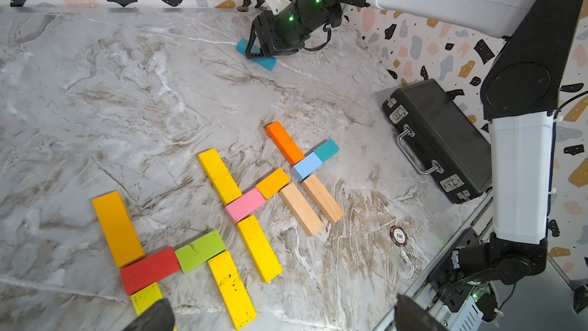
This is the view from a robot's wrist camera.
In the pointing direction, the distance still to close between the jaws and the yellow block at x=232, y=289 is 5.6 inches.
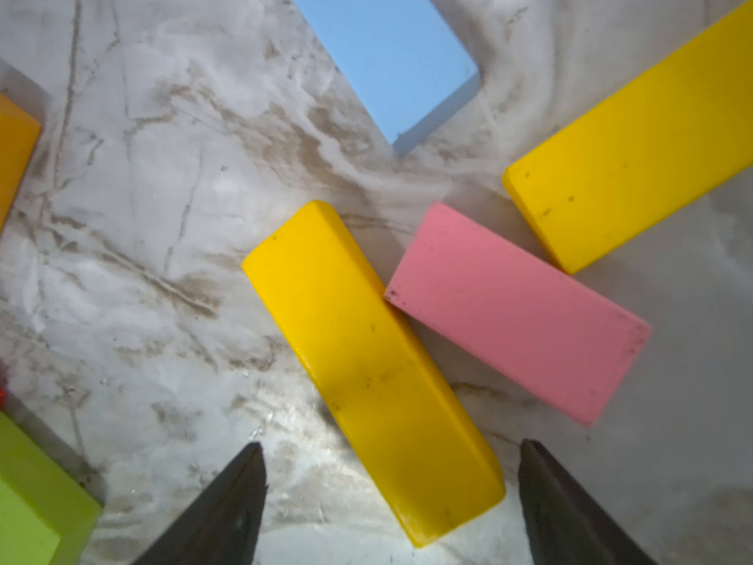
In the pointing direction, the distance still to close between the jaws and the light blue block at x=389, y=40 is 1.7 inches.
